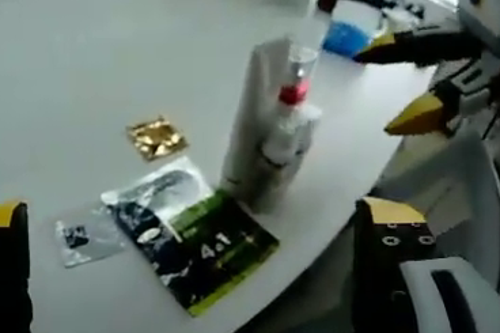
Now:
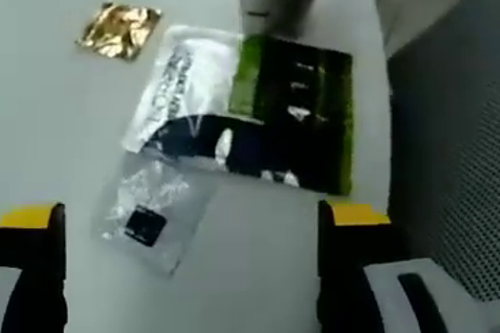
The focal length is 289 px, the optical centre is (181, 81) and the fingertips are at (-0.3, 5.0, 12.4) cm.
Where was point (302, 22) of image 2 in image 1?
[259, 203]
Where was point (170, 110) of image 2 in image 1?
[139, 198]
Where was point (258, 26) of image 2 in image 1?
[229, 188]
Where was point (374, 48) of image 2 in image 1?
[305, 251]
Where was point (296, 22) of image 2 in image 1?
[256, 200]
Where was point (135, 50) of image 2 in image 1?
[154, 156]
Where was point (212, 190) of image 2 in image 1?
[123, 250]
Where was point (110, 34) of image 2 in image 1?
[149, 137]
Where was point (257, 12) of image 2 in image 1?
[230, 178]
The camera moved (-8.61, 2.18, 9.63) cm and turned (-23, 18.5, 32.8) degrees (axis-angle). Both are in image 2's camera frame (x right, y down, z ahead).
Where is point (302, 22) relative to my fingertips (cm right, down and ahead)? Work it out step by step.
Match in image 1: (259, 203)
Lens distortion: noticeable, but triangulation still works here
With the camera's turn undone = (259, 203) rotated by (23, -18.5, -32.8) degrees = (182, 53)
Shift in x = 182 - 302 = -120 px
Pixels from centre = 182 - 181 = 1 px
Depth = (focal length × move right - pixels from centre × move ahead) / shift = (289 × (-8.61) - 1 × 9.63) / (-120) = (-2488.29 - 9.63) / (-120) = -2497.92 / (-120) = 20.8 cm
Right of the camera ≈ 9.4 cm
Down from the camera ≈ -4.6 cm
Offset = (right, down, depth) - fingertips = (9.4, -4.6, 20.8) - (-0.3, 5.0, 12.4) = (9.7, -9.6, 8.4) cm
If I closed now, would that point be between the fingertips? no
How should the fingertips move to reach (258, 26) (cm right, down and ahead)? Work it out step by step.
Match in image 1: (229, 188)
Lens distortion: small
With the camera's turn undone = (229, 188) rotated by (23, -18.5, -32.8) degrees = (154, 58)
Shift in x = 154 - 258 = -104 px
Pixels from centre = 154 - 181 = -27 px
Depth = (focal length × move right - pixels from centre × move ahead) / shift = (289 × (-8.61) - (-27) × 9.63) / (-104) = (-2488.29 - (-260.01)) / (-104) = -2228.28 / (-104) = 21.4 cm
Right of the camera ≈ 5.9 cm
Down from the camera ≈ -4.3 cm
Offset = (right, down, depth) - fingertips = (5.9, -4.3, 21.4) - (-0.3, 5.0, 12.4) = (6.2, -9.3, 9.0) cm
If I closed now, would that point be between the fingertips? no
